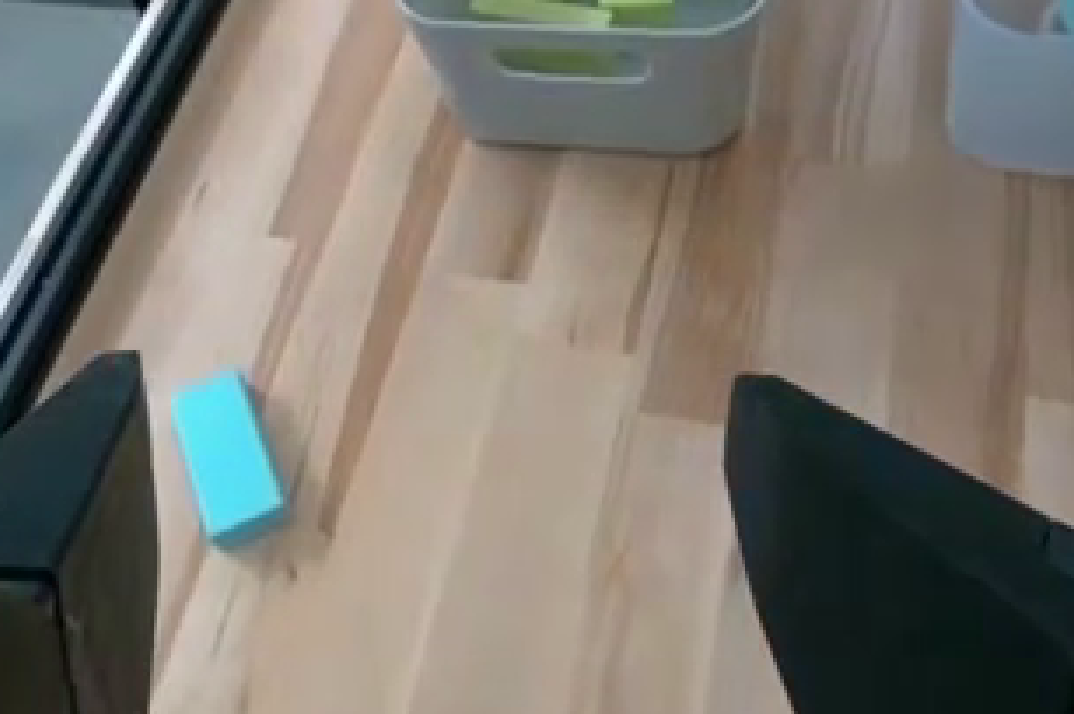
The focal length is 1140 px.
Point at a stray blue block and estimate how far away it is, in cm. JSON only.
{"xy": [229, 456], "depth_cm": 41.0}
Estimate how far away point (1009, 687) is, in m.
0.066
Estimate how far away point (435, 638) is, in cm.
37.3
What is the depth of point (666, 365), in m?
0.411
